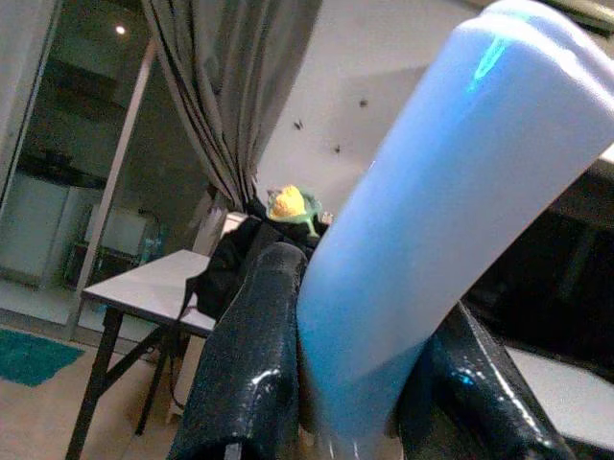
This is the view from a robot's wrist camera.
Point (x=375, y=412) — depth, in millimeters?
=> About 67 mm.
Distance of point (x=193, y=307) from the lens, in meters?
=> About 0.809 m.
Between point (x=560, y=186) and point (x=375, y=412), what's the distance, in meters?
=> About 0.048 m.
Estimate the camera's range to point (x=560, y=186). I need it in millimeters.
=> About 61 mm.
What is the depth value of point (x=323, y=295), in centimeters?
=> About 6.4 cm.
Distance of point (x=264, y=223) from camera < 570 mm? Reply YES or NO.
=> NO.
